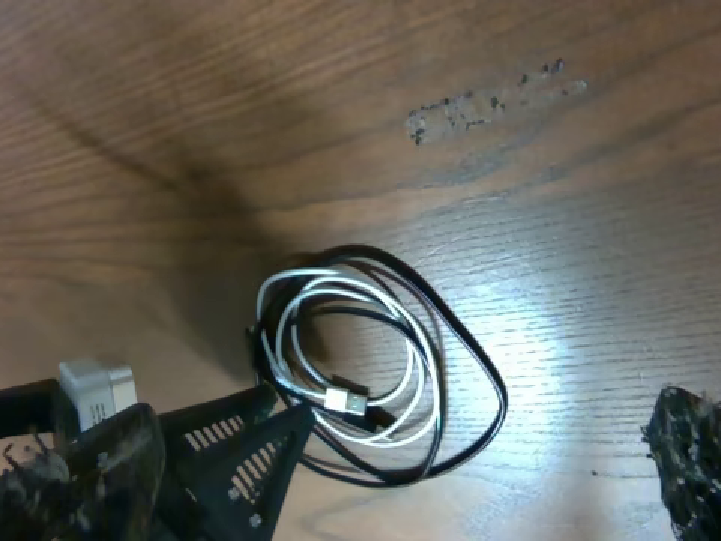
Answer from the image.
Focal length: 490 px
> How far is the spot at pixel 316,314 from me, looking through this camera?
300 mm
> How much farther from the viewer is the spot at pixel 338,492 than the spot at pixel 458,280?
104 mm
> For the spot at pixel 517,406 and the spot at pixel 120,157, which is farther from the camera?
The spot at pixel 120,157
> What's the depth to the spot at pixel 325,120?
249 mm
